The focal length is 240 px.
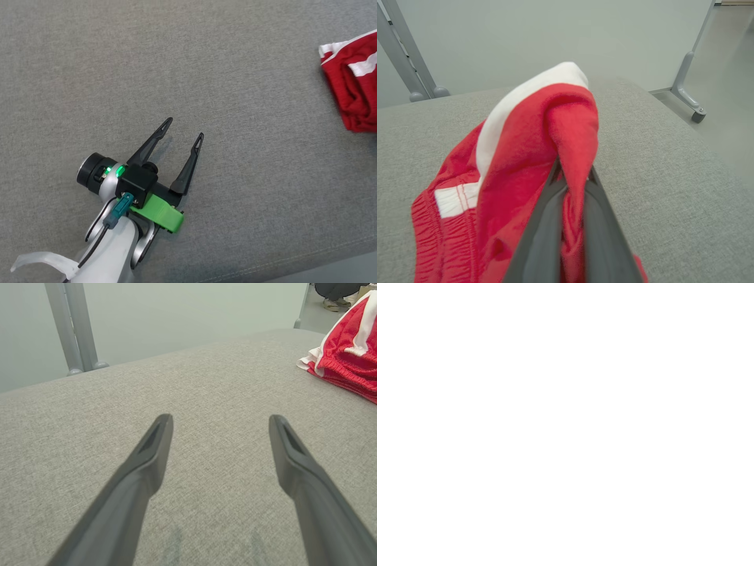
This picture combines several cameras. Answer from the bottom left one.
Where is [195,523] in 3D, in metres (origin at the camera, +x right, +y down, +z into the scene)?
(0.005, 0.061, 0.153)

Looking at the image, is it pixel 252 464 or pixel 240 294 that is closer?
pixel 252 464

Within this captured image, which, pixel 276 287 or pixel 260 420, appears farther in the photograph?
pixel 276 287

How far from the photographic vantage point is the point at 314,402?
267 millimetres

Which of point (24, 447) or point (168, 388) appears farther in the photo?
point (168, 388)

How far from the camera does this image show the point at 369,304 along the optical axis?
282 millimetres

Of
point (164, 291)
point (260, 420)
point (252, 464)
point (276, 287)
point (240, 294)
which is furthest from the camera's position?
point (276, 287)

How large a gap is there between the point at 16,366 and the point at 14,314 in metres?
0.11

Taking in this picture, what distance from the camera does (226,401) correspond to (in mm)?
261

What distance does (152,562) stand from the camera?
136 mm

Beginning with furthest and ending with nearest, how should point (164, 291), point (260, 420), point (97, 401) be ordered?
point (164, 291) → point (97, 401) → point (260, 420)

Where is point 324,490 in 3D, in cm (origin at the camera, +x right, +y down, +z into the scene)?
(4.0, 2.0, 6.8)

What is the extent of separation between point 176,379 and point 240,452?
142mm

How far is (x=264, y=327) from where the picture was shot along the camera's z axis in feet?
3.25

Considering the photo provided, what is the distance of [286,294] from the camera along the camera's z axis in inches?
38.59

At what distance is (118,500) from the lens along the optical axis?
0.07 meters

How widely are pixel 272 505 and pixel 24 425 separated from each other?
21.9 cm

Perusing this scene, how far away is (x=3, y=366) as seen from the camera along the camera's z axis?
523 millimetres

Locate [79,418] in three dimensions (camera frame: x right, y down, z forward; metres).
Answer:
(-0.101, -0.006, 0.235)

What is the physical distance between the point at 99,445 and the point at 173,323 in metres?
0.60

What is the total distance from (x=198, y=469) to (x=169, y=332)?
0.62 m

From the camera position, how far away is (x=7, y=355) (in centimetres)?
51.7
